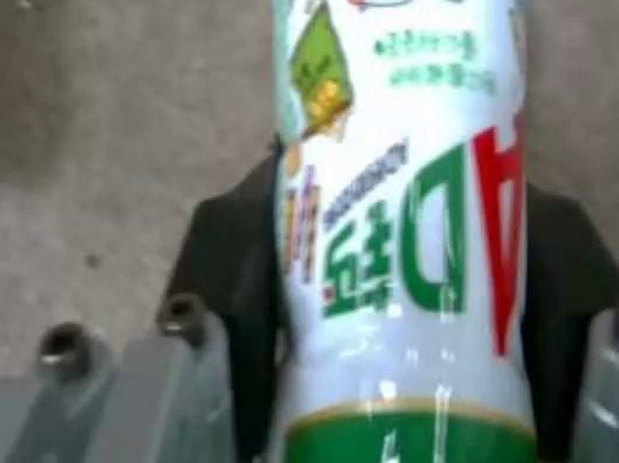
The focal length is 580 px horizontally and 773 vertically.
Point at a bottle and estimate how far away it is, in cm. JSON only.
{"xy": [401, 438], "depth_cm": 8.6}
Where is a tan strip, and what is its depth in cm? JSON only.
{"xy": [417, 403], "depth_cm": 8.7}
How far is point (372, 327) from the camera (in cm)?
9.1
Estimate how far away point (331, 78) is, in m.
0.10
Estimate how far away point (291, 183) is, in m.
0.10
